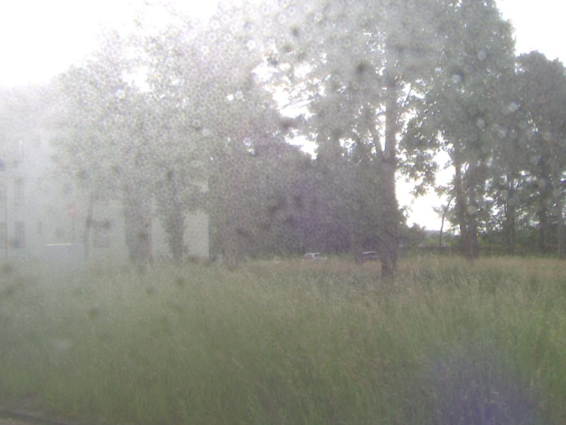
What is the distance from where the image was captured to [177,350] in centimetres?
534

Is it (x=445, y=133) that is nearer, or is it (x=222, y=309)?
(x=222, y=309)

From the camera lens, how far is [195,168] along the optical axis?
26.4m

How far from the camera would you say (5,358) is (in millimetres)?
6806

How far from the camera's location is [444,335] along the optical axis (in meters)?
4.99

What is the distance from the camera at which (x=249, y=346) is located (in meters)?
4.83

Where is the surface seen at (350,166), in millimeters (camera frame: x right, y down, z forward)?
(2336, -1523, 20209)

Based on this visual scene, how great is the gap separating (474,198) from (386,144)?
2769 centimetres

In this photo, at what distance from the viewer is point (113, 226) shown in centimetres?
5545

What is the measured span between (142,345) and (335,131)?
51.4ft

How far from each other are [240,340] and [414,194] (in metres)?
18.5

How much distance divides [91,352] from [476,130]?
53.3 feet

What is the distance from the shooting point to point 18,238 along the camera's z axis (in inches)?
2168

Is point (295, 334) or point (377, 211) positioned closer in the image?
point (295, 334)

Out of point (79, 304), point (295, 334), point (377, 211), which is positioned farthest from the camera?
point (377, 211)

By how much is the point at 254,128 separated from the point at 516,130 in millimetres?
33069

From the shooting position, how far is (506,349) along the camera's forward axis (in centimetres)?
444

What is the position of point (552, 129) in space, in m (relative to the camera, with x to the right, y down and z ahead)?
(22.12, -6.59, 46.94)

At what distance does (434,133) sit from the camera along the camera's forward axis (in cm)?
1915

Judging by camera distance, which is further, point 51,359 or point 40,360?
point 40,360

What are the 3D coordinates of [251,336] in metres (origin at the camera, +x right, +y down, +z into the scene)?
(-0.26, 1.02, 5.14)

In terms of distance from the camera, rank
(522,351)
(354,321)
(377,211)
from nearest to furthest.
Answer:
1. (522,351)
2. (354,321)
3. (377,211)

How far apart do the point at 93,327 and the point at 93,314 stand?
38.7 inches
